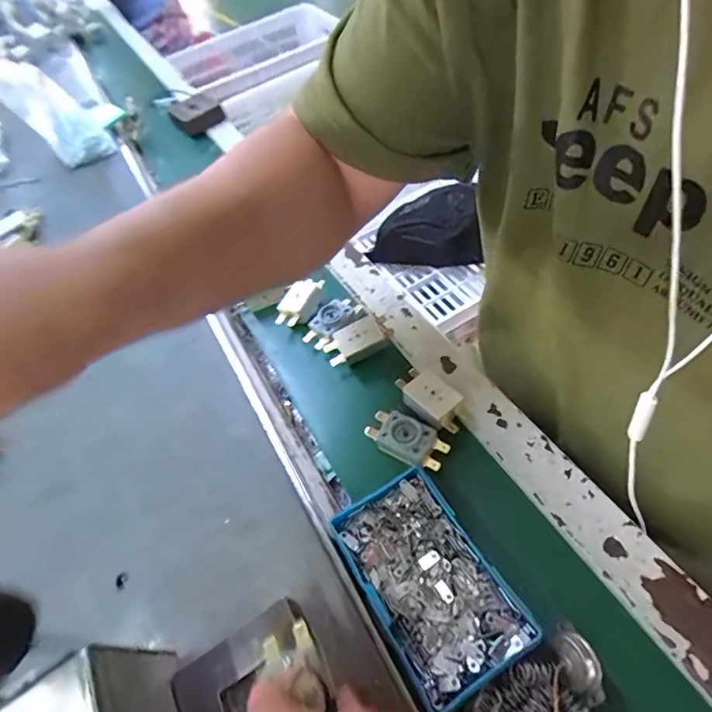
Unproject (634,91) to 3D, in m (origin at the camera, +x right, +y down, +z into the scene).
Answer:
(0.123, -0.117, 0.197)

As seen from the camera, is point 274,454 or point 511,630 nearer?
point 511,630

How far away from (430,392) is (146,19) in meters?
1.98

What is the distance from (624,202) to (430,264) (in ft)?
1.69

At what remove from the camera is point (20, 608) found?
0.596 ft

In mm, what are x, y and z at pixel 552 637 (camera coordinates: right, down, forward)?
(107, 154, 242)

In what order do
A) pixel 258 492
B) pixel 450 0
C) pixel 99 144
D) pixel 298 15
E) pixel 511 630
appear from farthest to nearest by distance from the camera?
pixel 298 15 → pixel 99 144 → pixel 258 492 → pixel 511 630 → pixel 450 0

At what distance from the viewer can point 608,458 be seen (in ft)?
0.98

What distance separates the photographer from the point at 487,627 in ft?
0.80

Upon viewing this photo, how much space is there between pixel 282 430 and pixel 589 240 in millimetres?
249

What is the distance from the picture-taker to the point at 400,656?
24.2 centimetres

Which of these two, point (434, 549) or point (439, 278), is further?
point (439, 278)

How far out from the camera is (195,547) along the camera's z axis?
283 mm

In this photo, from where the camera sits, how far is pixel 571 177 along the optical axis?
228 mm

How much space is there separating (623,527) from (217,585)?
9.86 inches

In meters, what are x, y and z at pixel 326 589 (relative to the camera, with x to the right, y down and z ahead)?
(-0.017, 0.135, 0.258)

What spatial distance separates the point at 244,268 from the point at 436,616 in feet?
0.73

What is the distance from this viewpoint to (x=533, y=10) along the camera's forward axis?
200 millimetres

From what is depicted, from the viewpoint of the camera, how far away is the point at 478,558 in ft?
0.86

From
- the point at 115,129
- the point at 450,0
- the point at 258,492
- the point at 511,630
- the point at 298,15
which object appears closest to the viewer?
the point at 450,0

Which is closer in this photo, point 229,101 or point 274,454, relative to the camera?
point 274,454

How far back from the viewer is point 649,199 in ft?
0.70

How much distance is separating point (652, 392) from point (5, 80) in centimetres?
73.4
